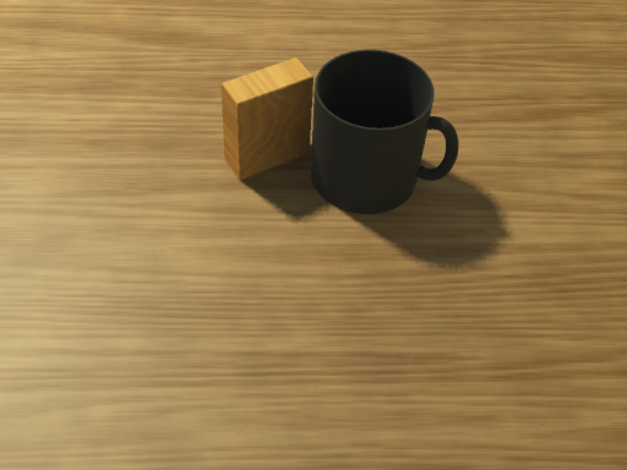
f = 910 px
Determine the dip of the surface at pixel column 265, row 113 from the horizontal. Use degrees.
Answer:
Approx. 90°.
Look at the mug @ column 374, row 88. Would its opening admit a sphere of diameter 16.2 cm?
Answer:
No.
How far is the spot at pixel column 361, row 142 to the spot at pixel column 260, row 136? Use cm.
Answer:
Approx. 9.7 cm.
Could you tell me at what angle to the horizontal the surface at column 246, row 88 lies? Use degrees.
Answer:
Approx. 0°.
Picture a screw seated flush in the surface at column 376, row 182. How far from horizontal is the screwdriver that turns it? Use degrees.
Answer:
Approx. 1°.
